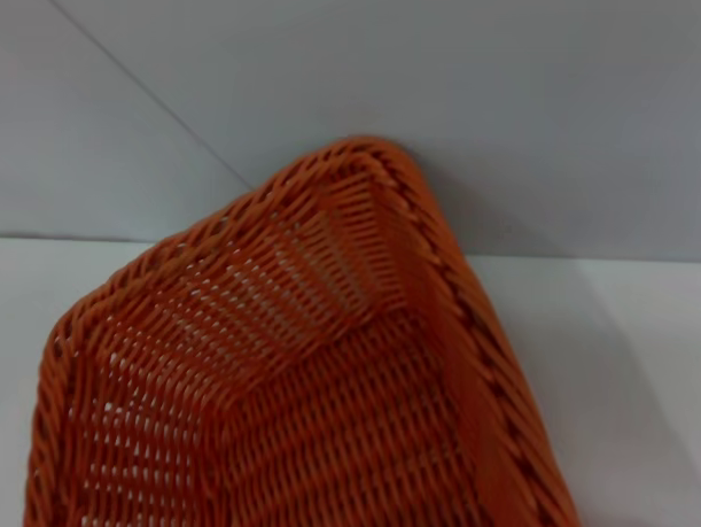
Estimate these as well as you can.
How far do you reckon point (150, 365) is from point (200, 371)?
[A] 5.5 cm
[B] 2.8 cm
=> B
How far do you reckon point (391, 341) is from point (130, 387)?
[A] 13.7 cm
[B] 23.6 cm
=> A
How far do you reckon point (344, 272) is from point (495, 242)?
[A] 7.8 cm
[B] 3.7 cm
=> A
